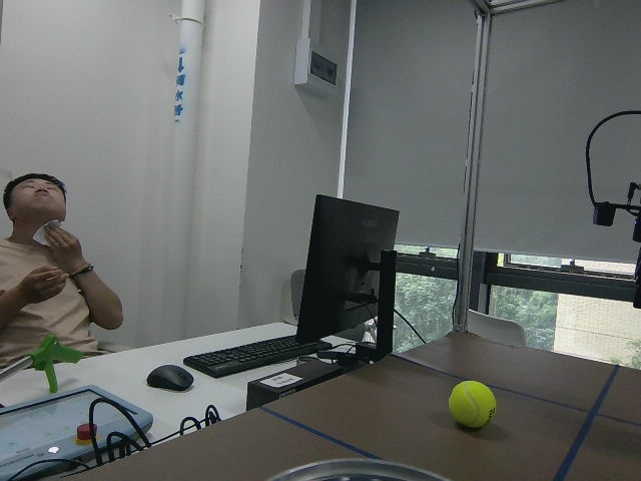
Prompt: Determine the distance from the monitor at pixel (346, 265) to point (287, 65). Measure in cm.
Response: 174 cm

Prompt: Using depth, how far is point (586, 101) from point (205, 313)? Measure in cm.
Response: 219 cm

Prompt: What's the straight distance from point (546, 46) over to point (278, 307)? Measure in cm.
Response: 196 cm

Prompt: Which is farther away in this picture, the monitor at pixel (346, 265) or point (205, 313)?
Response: point (205, 313)

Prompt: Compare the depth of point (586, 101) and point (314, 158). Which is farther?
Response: point (314, 158)

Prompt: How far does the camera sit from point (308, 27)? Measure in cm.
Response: 256 cm

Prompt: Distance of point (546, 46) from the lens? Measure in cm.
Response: 237 cm

